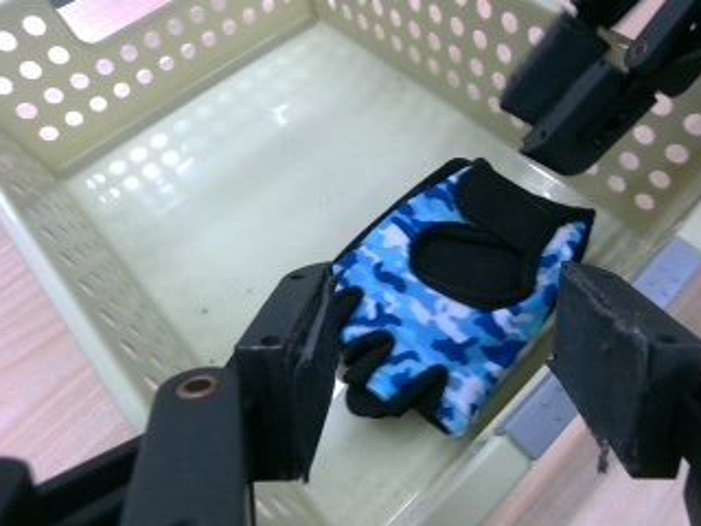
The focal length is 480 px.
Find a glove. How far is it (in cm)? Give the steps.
Pixel: (445, 290)
Edge pixels: (352, 412), (516, 184)
Size in pixels = sqrt((516 - 352)**2 + (412 - 184)**2) = 281 px
True size ~ 12.1 cm
Distance = focal length * true size / size in pixels = 480 * 12.1 / 281 = 20.7 cm
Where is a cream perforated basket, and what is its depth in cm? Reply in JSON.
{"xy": [185, 150], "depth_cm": 27.6}
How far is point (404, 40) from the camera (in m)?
0.272
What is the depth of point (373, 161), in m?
0.265
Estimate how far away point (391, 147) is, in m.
0.268
